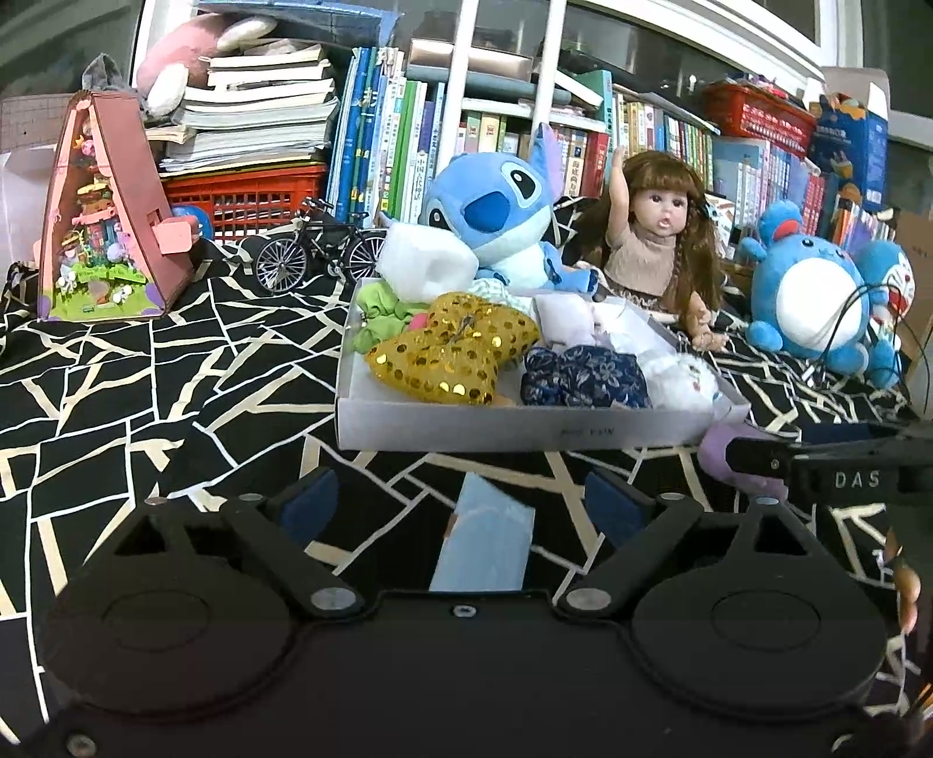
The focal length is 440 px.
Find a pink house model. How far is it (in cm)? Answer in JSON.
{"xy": [115, 248], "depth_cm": 31.6}
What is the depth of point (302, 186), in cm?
44.0
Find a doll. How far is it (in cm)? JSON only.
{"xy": [649, 232], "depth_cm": 46.6}
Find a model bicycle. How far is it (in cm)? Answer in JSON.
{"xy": [348, 251], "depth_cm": 46.4}
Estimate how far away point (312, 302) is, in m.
0.43
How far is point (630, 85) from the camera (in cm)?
50.7
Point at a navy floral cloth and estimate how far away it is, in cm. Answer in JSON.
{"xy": [584, 375], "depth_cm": 28.1}
